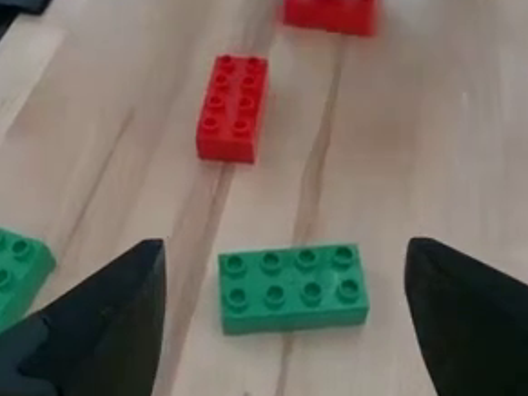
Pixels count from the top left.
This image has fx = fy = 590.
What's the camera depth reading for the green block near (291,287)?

25.4 cm.

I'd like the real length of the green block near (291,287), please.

6.2 cm.

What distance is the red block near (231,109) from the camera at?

32.1 cm.

